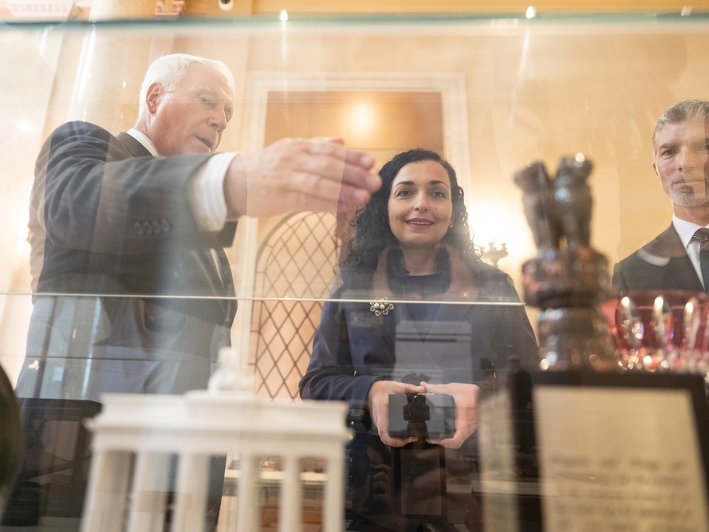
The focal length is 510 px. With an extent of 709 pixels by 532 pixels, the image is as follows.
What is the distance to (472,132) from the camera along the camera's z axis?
52cm

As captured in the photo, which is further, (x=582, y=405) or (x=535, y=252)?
(x=535, y=252)

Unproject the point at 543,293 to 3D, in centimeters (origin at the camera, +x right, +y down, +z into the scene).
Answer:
(12, 2, 32)

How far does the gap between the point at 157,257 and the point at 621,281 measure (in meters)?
0.42

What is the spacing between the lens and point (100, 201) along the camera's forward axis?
467 millimetres

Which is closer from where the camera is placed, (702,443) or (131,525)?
(702,443)

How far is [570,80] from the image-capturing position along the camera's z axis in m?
0.53

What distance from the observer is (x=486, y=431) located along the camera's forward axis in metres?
0.37

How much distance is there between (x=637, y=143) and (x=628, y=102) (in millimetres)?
53

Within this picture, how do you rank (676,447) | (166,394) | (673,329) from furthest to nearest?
(166,394)
(673,329)
(676,447)

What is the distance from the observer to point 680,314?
355 mm

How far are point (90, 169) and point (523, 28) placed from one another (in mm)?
430

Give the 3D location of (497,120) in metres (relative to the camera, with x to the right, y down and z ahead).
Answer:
(0.14, -0.15, 0.52)

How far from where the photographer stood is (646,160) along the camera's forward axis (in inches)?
21.1

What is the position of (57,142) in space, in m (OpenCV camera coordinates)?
(-0.30, -0.13, 0.52)

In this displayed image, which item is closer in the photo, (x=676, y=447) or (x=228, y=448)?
(x=676, y=447)

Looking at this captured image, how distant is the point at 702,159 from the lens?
555 mm

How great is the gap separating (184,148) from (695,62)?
20.5 inches

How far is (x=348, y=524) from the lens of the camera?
40 centimetres

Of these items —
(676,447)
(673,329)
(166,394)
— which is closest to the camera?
(676,447)

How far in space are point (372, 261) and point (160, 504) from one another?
0.27 meters

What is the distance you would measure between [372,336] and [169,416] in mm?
180

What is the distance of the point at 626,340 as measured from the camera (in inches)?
13.9
